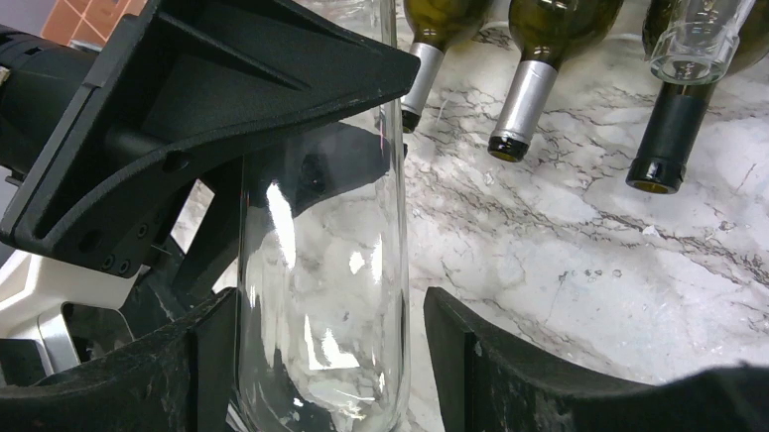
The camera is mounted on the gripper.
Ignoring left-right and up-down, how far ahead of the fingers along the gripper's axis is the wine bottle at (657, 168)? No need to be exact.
12 cm.
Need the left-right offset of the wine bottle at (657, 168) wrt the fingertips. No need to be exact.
Right 19 cm.
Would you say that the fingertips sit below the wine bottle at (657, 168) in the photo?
Yes.
